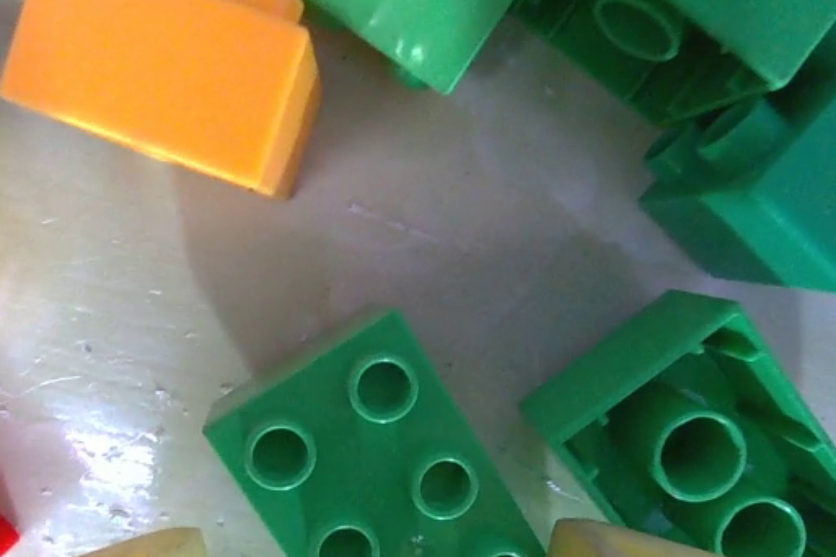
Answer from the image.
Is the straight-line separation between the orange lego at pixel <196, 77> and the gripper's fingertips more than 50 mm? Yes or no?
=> yes
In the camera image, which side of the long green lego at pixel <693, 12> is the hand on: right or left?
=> left
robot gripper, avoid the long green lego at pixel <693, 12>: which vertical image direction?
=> down
